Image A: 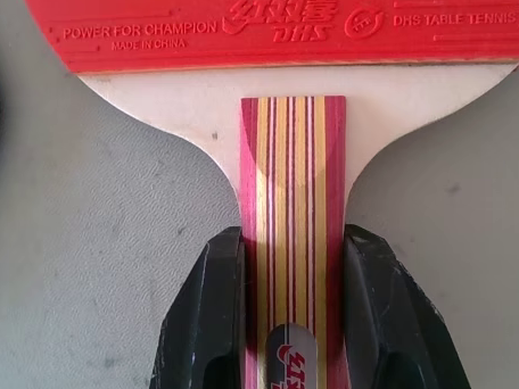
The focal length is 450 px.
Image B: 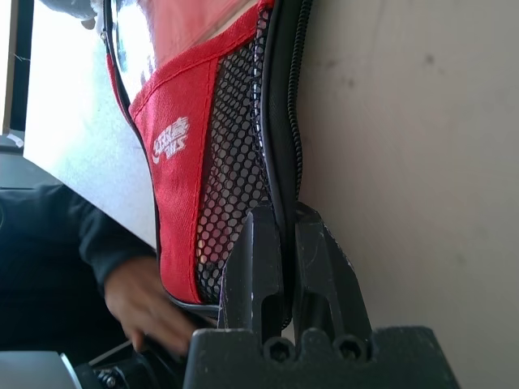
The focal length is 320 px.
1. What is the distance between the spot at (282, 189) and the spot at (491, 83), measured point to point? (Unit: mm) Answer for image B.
64
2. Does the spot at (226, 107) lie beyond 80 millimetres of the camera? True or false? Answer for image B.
true
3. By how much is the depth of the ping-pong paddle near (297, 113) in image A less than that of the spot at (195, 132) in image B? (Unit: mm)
35
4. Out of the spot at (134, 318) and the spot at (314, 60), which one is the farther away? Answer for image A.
spot at (134, 318)
